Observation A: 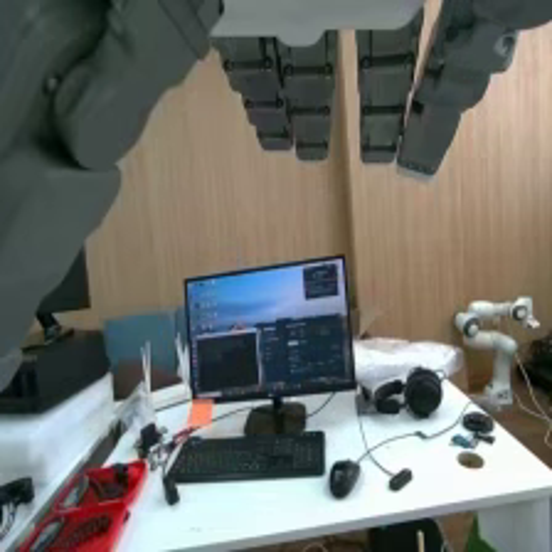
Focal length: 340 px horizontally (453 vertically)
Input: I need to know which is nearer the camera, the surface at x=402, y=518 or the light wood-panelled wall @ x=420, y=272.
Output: That's the surface at x=402, y=518.
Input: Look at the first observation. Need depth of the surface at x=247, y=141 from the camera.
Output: Looks like 278.0 centimeters.
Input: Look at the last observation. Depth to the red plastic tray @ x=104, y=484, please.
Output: It's roughly 95.1 centimeters from the lens.
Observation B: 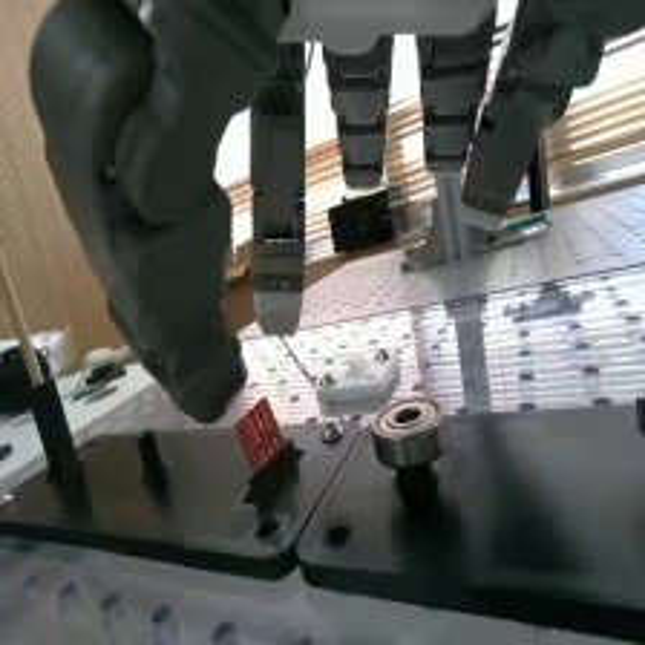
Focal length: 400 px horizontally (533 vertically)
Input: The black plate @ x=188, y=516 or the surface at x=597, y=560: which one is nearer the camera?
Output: Pretty sure it's the surface at x=597, y=560.
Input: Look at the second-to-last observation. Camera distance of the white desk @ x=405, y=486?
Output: 81.1 centimeters from the camera.
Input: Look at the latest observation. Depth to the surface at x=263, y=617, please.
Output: 10.5 centimeters.
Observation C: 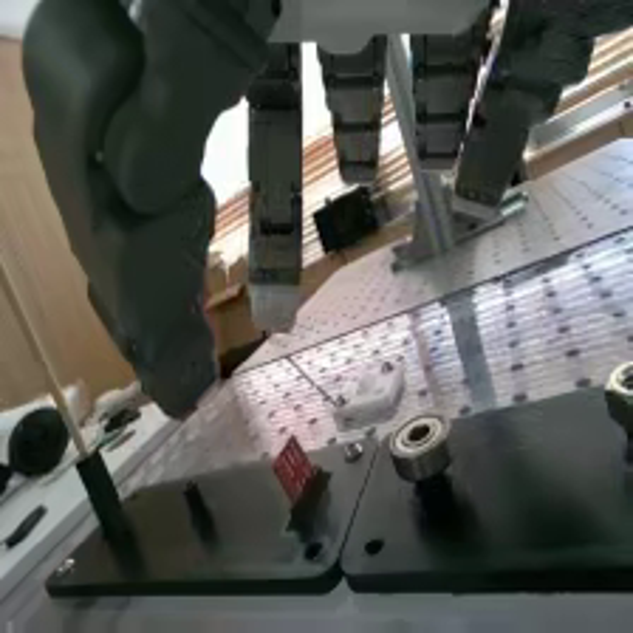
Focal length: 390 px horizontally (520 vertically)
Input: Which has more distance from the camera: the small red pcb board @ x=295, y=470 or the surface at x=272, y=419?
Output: The surface at x=272, y=419 is farther.
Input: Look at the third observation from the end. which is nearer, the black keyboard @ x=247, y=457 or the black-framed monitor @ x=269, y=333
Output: Pretty sure it's the black keyboard.
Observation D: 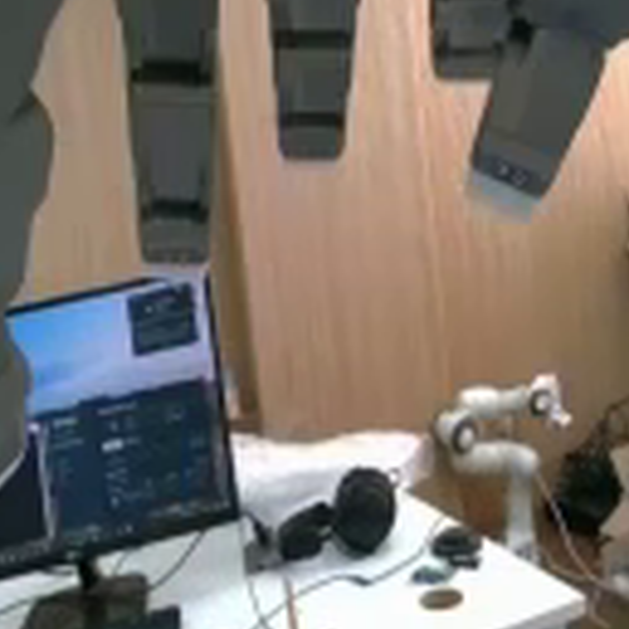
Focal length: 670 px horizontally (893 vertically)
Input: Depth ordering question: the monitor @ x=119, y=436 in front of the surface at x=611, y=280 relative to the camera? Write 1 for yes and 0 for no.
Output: 1
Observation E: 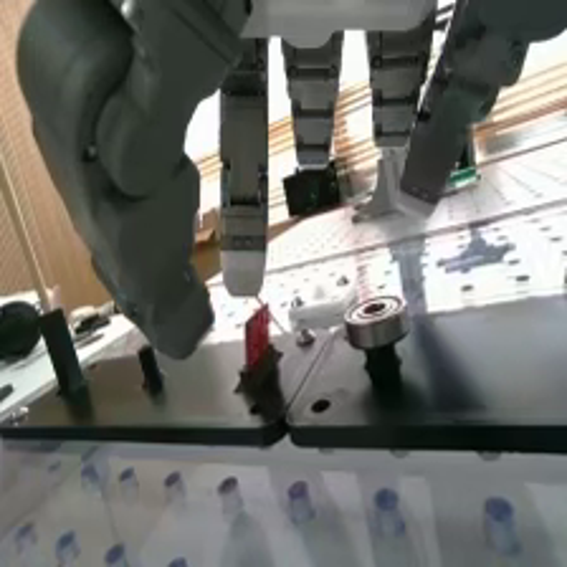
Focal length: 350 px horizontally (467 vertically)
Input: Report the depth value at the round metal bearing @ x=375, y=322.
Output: Roughly 11.9 centimeters from the viewpoint.
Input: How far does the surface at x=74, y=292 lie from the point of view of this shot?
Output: About 263.1 centimeters from the camera.
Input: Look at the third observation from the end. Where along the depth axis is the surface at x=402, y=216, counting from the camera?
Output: It's about 264.1 centimeters away.
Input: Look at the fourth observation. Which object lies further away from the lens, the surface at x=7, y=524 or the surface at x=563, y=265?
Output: Farther: the surface at x=563, y=265
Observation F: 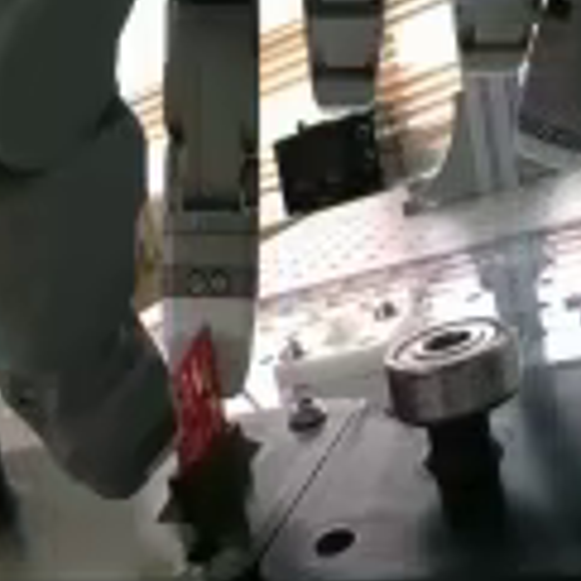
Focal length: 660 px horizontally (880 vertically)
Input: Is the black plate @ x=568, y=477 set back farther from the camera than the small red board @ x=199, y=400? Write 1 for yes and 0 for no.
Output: 0
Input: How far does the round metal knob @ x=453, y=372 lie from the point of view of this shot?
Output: Roughly 10.8 centimeters from the viewpoint.
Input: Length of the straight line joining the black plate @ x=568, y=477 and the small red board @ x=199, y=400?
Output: 7.8 centimeters
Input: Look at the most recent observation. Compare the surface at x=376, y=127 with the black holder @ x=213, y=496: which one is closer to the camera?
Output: The black holder @ x=213, y=496, by the look of it.
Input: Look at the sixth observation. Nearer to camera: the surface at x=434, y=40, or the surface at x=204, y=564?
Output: The surface at x=204, y=564 is closer.
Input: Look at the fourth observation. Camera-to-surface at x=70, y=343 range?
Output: Depth: 108.8 centimeters.
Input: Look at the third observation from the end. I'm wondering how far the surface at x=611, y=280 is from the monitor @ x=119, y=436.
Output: About 296.7 centimeters.
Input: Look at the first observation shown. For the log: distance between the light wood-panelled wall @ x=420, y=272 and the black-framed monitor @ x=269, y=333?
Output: About 195.2 centimeters.
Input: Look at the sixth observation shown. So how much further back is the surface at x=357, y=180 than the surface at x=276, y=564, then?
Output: The surface at x=357, y=180 is farther by 255.9 centimeters.
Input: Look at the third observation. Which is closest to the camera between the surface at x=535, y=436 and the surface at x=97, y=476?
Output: The surface at x=535, y=436, it seems.
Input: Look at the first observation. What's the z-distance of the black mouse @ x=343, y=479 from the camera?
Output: 81.9 centimeters, roughly.
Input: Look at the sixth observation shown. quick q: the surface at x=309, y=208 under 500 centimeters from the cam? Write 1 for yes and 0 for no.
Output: 1
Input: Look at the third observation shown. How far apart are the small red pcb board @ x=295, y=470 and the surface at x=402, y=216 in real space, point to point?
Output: 259.7 centimeters or so.
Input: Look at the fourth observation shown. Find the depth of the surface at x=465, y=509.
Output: Maybe 316.1 centimeters.
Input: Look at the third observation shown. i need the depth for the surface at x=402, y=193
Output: 271.5 centimeters or so.
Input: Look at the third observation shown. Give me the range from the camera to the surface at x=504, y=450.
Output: I'd say 14.2 centimeters.
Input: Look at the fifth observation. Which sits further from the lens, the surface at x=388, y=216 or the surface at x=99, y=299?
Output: The more distant is the surface at x=99, y=299.
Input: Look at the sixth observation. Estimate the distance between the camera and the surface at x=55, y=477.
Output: Maybe 17.8 centimeters.
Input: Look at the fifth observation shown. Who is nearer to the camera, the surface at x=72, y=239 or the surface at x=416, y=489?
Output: Pretty sure it's the surface at x=416, y=489.
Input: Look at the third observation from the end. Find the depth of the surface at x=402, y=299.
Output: It's 296.9 centimeters away.
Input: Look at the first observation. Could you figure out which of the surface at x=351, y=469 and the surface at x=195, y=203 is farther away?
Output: The surface at x=195, y=203, by depth.
